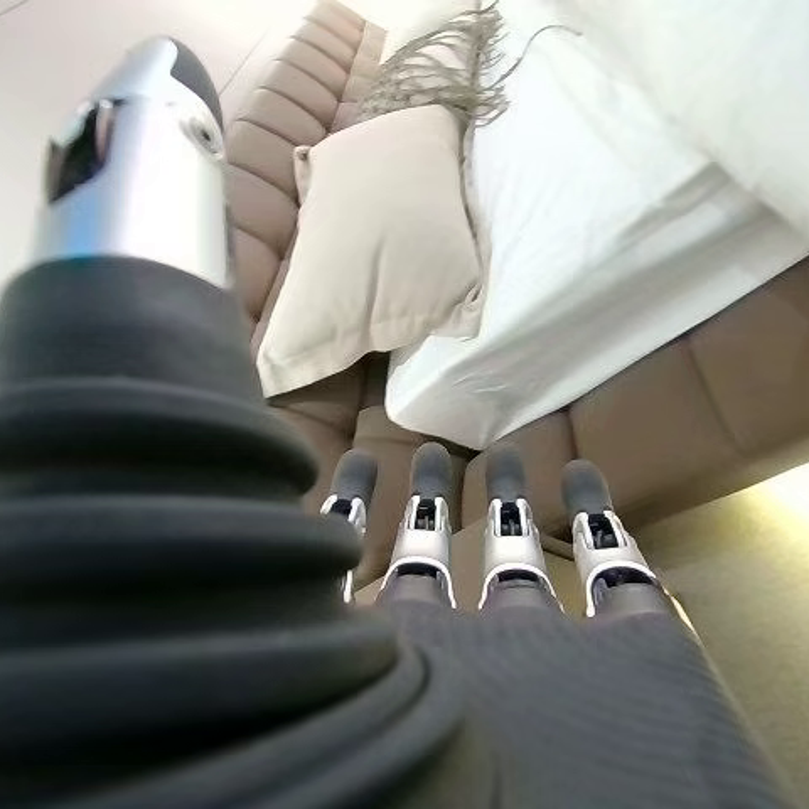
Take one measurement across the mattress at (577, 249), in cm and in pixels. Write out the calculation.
True span ≈ 54.3 cm
Opposite edges: (413, 429), (682, 136)
Span in pixels = √((682 − 413)² + (429 − 136)²) = 398 px
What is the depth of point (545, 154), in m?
0.691
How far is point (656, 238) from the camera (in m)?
0.543
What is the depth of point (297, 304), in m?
0.807
